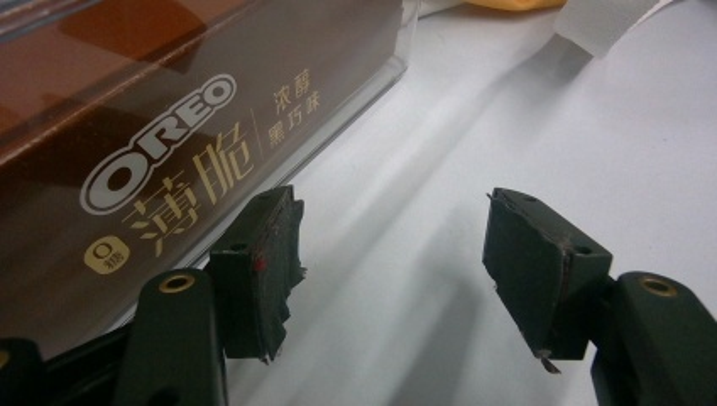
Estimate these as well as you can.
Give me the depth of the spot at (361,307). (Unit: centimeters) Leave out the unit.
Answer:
10.9
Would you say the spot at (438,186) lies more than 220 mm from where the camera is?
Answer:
No.
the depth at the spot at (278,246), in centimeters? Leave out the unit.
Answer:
8.0
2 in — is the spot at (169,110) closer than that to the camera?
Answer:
No.
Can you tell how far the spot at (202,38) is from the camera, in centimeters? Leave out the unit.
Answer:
7.4
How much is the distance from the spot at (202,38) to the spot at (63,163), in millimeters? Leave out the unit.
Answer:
35
